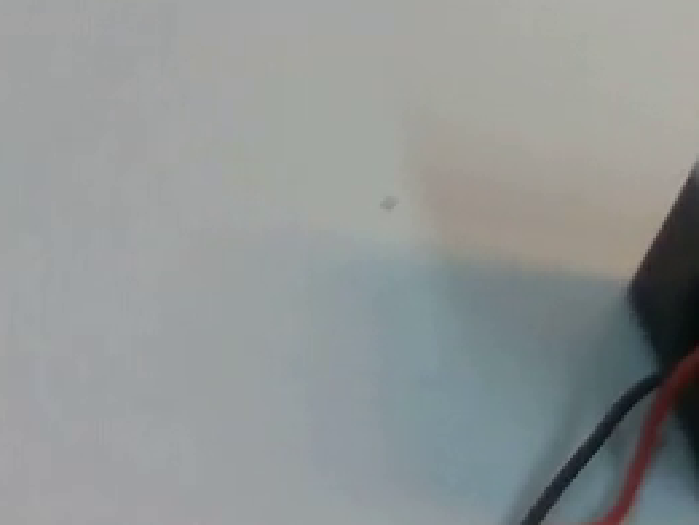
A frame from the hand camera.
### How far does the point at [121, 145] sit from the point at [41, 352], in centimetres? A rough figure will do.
approx. 8cm

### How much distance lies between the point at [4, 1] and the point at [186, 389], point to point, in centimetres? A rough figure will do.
approx. 14cm

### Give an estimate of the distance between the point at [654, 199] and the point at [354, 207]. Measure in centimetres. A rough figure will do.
approx. 9cm

